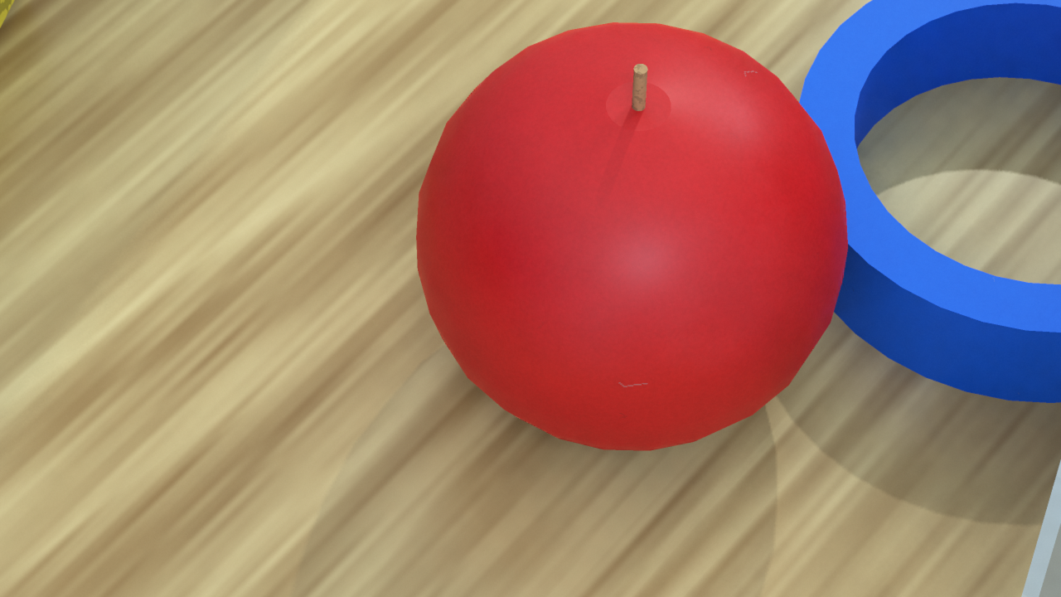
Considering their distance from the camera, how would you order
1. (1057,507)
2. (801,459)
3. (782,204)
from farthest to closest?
(801,459)
(782,204)
(1057,507)

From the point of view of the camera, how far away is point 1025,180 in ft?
1.958

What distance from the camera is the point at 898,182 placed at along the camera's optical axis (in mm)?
596

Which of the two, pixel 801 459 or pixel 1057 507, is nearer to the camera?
pixel 1057 507

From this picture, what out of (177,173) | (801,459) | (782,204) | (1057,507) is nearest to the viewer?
(1057,507)

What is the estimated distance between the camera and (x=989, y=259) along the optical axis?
0.584 meters

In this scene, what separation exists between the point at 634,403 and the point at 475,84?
125mm

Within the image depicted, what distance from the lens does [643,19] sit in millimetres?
624

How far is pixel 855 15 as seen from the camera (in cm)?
59.3

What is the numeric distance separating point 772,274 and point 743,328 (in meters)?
0.011

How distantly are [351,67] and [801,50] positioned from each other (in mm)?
100

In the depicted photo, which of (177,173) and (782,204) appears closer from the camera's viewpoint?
(782,204)

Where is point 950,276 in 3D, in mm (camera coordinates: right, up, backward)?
(83, 4, -551)

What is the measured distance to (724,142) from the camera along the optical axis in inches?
19.89

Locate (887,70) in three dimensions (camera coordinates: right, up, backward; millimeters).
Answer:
(76, 49, -593)

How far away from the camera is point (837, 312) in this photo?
1.883 feet

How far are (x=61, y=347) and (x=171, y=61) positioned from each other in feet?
0.263

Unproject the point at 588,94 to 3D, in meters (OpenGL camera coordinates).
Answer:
(0.011, 0.038, -0.510)

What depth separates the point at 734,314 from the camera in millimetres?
504

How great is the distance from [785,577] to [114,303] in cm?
15.1

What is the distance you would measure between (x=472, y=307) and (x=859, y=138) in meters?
0.124

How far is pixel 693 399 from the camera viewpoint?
1.681ft
